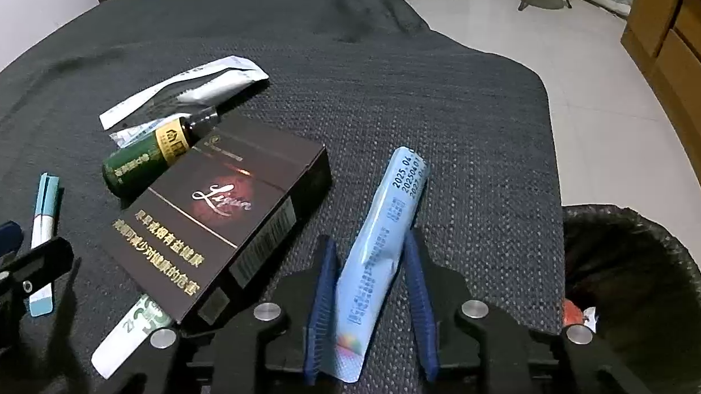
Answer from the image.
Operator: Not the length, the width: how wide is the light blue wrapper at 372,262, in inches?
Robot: 0.6 in.
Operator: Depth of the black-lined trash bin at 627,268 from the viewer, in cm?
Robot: 23.4 cm.
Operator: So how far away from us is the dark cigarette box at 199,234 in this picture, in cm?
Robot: 10.2 cm.
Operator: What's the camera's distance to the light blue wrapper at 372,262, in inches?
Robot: 4.2 in.
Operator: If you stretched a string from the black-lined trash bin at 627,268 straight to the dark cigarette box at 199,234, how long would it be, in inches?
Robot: 12.6 in.
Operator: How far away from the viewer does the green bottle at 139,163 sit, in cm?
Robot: 13.7 cm.
